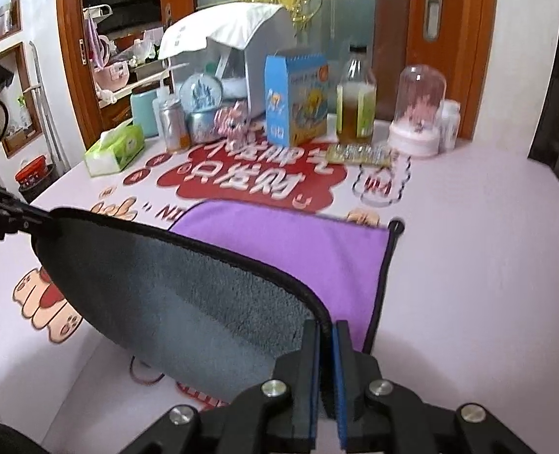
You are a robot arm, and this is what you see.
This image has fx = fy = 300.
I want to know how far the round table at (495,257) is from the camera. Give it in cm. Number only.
30.7

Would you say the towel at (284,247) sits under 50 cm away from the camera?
yes

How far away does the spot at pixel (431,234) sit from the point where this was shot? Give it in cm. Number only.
35.0

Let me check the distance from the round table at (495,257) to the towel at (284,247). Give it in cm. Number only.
26.9

